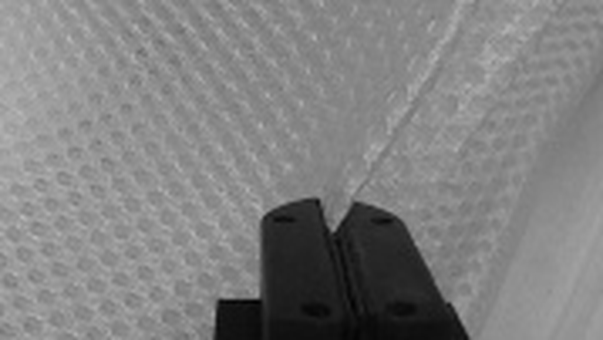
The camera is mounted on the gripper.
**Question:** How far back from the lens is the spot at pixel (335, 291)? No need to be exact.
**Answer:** 0.09 meters

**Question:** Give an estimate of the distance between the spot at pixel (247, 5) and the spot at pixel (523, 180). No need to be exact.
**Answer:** 0.06 meters

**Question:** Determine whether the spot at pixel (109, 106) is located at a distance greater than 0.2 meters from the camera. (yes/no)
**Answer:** no

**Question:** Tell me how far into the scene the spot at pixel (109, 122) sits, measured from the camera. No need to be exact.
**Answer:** 0.13 meters

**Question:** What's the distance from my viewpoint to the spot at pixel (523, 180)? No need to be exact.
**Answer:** 0.14 meters

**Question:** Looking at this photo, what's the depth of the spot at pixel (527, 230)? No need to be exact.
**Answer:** 0.15 meters

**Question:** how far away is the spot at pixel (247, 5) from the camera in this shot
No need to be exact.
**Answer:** 0.13 meters

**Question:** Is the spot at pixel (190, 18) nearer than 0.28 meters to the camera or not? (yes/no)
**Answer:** yes

